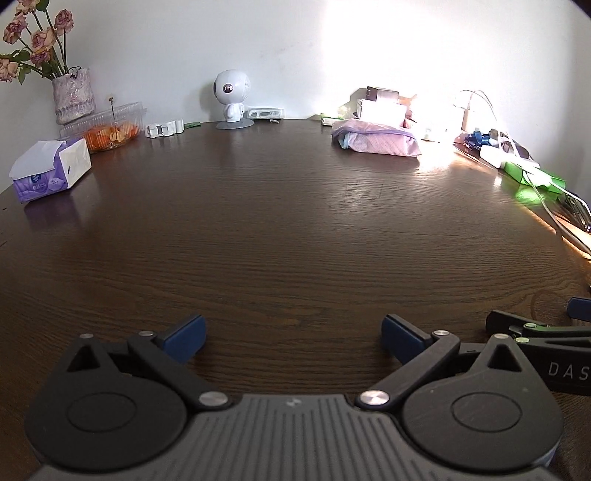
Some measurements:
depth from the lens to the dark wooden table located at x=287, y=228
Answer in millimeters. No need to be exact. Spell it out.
Two hundred forty millimetres.
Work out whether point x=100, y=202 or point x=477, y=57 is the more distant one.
Point x=477, y=57.
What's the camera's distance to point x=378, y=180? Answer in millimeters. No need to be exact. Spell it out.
Three hundred twenty-nine millimetres.
